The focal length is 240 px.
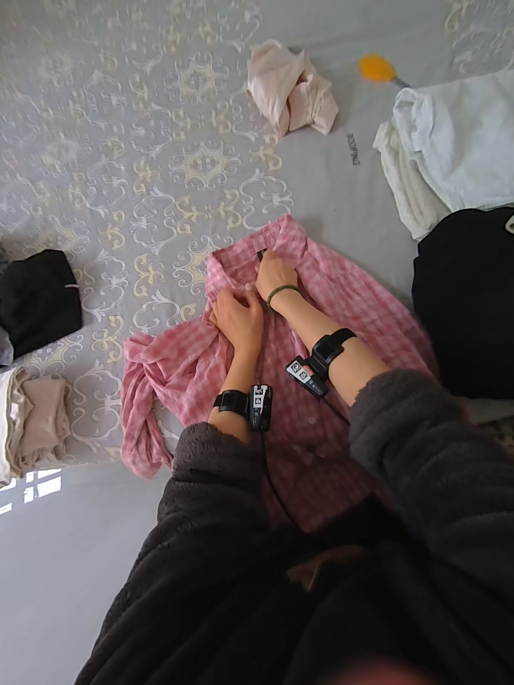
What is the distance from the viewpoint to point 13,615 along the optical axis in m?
0.990

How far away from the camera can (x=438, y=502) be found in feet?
0.676

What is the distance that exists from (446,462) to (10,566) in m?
1.812

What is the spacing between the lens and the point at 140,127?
0.625 metres

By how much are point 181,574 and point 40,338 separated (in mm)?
555

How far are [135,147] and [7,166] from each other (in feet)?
1.256

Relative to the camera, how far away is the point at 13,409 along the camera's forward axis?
43.6 centimetres

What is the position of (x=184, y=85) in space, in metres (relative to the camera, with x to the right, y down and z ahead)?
(-0.193, -0.682, 0.631)

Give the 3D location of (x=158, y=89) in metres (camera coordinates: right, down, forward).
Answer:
(-0.262, -0.675, 0.635)

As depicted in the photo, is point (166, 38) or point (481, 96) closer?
point (481, 96)

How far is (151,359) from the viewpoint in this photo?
0.425 meters

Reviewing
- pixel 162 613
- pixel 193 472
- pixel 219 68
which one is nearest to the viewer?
pixel 162 613

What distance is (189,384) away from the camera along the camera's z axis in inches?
17.48

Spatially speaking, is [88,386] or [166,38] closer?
[88,386]

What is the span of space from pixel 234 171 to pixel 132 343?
1.524 ft

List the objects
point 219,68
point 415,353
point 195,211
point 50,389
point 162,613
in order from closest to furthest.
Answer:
point 162,613 < point 415,353 < point 50,389 < point 195,211 < point 219,68

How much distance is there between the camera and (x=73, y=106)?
659 millimetres

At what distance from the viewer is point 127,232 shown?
22.64 inches

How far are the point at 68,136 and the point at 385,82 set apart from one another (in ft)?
2.698

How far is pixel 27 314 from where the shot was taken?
49.8cm

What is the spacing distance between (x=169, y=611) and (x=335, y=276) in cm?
49.6

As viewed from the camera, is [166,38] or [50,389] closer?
[50,389]

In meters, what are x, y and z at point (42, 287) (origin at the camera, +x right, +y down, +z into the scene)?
(-0.446, -0.115, 0.497)
